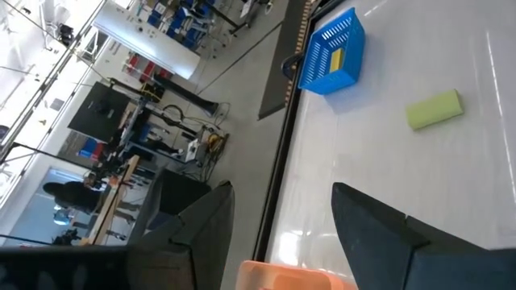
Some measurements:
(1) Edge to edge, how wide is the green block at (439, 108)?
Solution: Around 0.033 m
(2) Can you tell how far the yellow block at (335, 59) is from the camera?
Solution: Around 0.546 m
